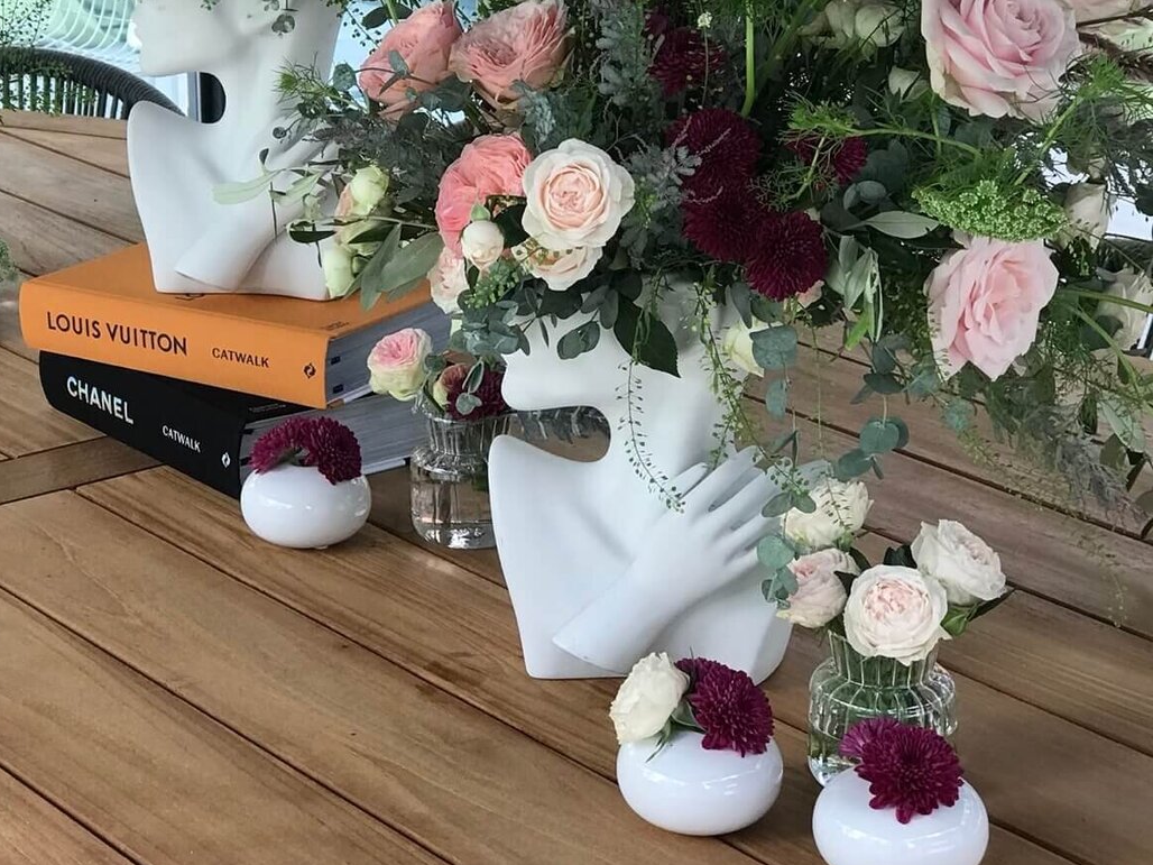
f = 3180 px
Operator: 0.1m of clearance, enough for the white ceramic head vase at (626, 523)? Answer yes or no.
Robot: No.
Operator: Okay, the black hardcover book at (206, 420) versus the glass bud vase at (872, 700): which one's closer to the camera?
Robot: The glass bud vase.
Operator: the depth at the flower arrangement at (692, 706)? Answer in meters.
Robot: Approximately 1.6m.
